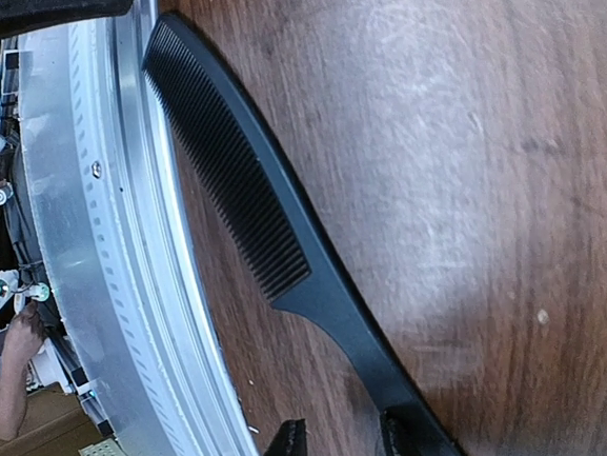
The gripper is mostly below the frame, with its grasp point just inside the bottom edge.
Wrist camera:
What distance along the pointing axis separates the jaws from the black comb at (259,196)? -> About 3.3 cm.
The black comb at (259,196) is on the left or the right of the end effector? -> Left, no doubt.
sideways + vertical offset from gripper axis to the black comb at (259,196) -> You'd move 2.3 cm to the left and 6.0 cm up.
